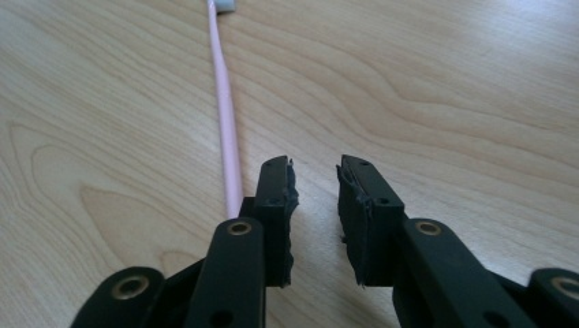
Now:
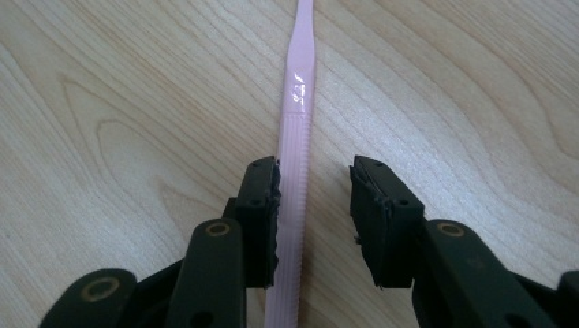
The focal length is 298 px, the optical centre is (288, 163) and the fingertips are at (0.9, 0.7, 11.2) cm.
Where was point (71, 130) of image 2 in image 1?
[9, 159]
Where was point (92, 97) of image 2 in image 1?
[32, 132]
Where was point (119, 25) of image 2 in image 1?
[64, 82]
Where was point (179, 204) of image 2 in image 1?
[96, 198]
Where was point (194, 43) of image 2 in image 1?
[120, 82]
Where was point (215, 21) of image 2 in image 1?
[137, 67]
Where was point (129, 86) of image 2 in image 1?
[65, 119]
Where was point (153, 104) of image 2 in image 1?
[83, 128]
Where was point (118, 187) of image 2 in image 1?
[41, 196]
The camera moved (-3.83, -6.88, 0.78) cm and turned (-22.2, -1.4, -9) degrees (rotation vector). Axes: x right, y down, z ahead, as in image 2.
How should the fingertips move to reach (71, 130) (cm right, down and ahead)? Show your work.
In image 1: (9, 159)
Lens distortion: small
With the camera's turn undone = (9, 159) rotated by (22.2, 1.4, 9) degrees = (5, -11)
Disparity in y = -11 - 130 = -141 px
Pixels from centre = -11 - 163 = -174 px
Depth = (focal length × move down - pixels from centre × move ahead) / disparity = (298 × (-6.88) - (-174) × 0.78) / (-141) = (-2050.24 - (-135.72)) / (-141) = -1914.52 / (-141) = 13.6 cm
Right of the camera ≈ -10.1 cm
Down from the camera ≈ -1.5 cm
Offset = (right, down, depth) - fingertips = (-10.1, -1.5, 13.6) - (0.9, 0.7, 11.2) = (-11.0, -2.2, 2.4) cm
Would the fingertips close on that exact spot? no
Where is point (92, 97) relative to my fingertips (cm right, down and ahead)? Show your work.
In image 1: (32, 132)
Lens distortion: small
With the camera's turn undone = (32, 132) rotated by (22.2, 1.4, 9) degrees = (24, -41)
Disparity in y = -41 - 97 = -138 px
Pixels from centre = -41 - 163 = -204 px
Depth = (focal length × move down - pixels from centre × move ahead) / disparity = (298 × (-6.88) - (-204) × 0.78) / (-138) = (-2050.24 - (-159.12)) / (-138) = -1891.12 / (-138) = 13.7 cm
Right of the camera = (x - centre x) × depth / focal length = (92 - 288) × 13.7 / 298 = -9.0 cm
Down from the camera = (y - centre y) × depth / focal length = (97 - 163) × 13.7 / 298 = -3.0 cm
Offset = (right, down, depth) - fingertips = (-9.0, -3.0, 13.7) - (0.9, 0.7, 11.2) = (-9.9, -3.7, 2.5) cm
Would the fingertips close on that exact spot? no
